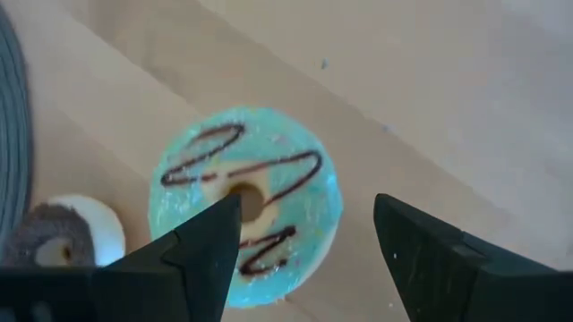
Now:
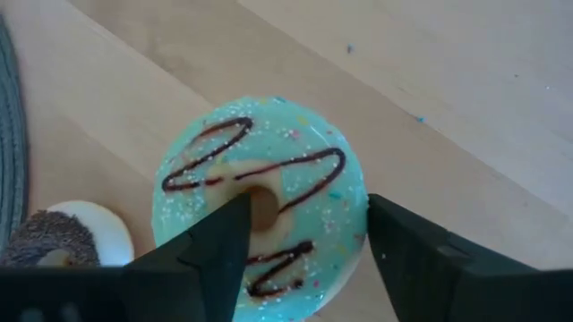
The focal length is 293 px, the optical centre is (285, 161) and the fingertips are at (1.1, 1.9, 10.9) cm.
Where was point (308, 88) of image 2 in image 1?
[285, 98]
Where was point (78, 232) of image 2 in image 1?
[76, 222]
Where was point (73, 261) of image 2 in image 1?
[71, 249]
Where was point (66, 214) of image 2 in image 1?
[66, 207]
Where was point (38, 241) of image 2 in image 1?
[39, 229]
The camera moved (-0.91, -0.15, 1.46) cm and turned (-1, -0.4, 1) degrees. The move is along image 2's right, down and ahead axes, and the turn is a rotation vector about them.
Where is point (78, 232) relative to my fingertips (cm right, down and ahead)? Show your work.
In image 1: (76, 222)
Lens distortion: small
With the camera's turn undone = (76, 222) rotated by (1, 0.4, -1) degrees = (81, 220)
Parallax in y = 220 - 232 = -12 px
Pixels from centre = 220 - 161 = 59 px
Depth = (focal length · move down - pixels from centre · move ahead) / parallax = (293 · (-0.15) - 59 · 1.46) / (-12) = (-43.95 - 86.14) / (-12) = -130.09 / (-12) = 10.8 cm
Right of the camera = (x - centre x) · depth / focal length = (78 - 285) · 10.8 / 293 = -7.6 cm
Down from the camera = (y - centre y) · depth / focal length = (232 - 161) · 10.8 / 293 = 2.6 cm
From the fingertips = (right, down, depth) - fingertips = (-7.6, 2.6, 10.8) - (1.1, 1.9, 10.9) = (-8.7, 0.7, -0.1) cm
Is that point where the fingertips would close? no
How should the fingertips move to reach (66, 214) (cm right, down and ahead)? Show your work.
In image 1: (66, 207)
Lens distortion: small
With the camera's turn undone = (66, 207) rotated by (1, 0.4, -1) degrees = (71, 205)
Parallax in y = 205 - 214 = -9 px, too small to triangulate
Depth by eye ≈ 11.6 cm
Right of the camera = (x - centre x) · depth / focal length = (66 - 285) · 11.6 / 293 = -8.7 cm
Down from the camera = (y - centre y) · depth / focal length = (214 - 161) · 11.6 / 293 = 2.1 cm
From the fingertips = (right, down, depth) - fingertips = (-8.7, 2.1, 11.6) - (1.1, 1.9, 10.9) = (-9.8, 0.2, 0.7) cm
Is that point where the fingertips would close? no
